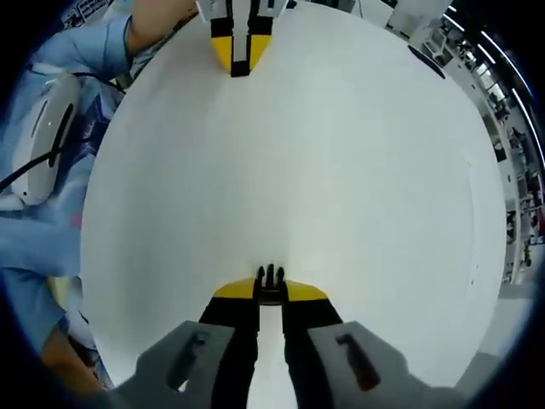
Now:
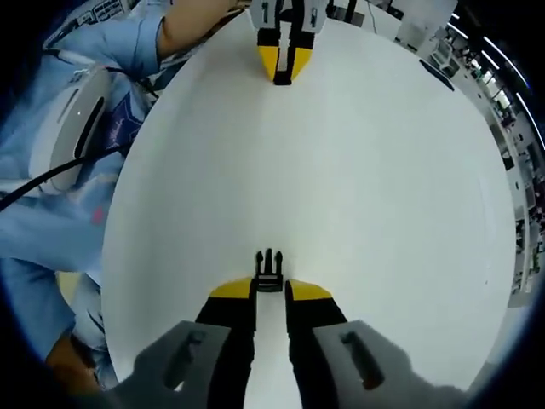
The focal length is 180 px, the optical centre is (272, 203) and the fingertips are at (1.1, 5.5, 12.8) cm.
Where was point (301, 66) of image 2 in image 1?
[259, 54]
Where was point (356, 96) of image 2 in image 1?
[326, 82]
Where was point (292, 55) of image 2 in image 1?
[249, 43]
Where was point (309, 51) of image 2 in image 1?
[267, 37]
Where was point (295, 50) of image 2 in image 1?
[251, 38]
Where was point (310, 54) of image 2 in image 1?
[269, 40]
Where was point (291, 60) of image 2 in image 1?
[249, 48]
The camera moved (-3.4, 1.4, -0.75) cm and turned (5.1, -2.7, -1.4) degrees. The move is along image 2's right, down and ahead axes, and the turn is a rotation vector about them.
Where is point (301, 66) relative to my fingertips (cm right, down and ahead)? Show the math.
Match in image 1: (259, 54)
Lens distortion: too large to triangulate
Depth by eye ≈ 15.5 cm
Right of the camera ≈ 3.2 cm
Down from the camera ≈ -15.1 cm
From the fingertips = (right, down, depth) − fingertips = (3.2, -15.1, 15.5) − (1.1, 5.5, 12.8) = (2.1, -20.6, 2.7) cm
Between the fingers? no
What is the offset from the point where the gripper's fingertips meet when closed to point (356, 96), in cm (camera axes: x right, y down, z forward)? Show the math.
Match in image 1: (326, 82)
Lens distortion: too large to triangulate
Depth by eye ≈ 17.7 cm
Right of the camera ≈ 10.4 cm
Down from the camera ≈ -13.2 cm
From the fingertips = (right, down, depth) − fingertips = (10.4, -13.2, 17.7) − (1.1, 5.5, 12.8) = (9.3, -18.7, 4.9) cm
Between the fingers? no
